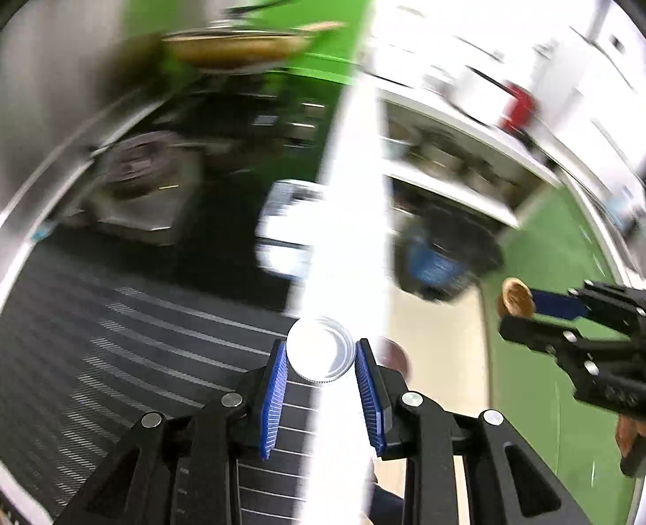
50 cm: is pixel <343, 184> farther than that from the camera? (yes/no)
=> no
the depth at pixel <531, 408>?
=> 72.6 cm
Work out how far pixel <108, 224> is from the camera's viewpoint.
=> 25.3 cm
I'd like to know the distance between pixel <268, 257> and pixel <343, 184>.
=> 17.2 cm
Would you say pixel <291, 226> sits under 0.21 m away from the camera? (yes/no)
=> no
